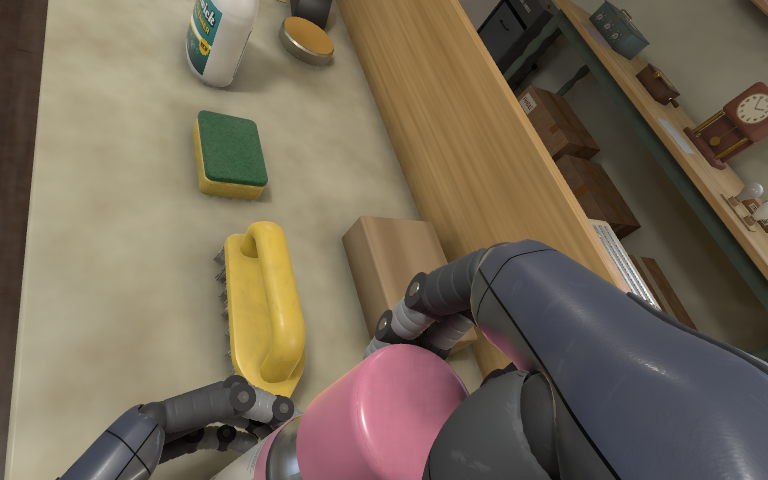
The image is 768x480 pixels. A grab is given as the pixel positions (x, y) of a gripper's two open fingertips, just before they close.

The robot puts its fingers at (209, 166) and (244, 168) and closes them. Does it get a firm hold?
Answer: No

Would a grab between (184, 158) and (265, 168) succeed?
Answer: Yes

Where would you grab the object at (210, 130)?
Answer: [[188, 175], [266, 191]]

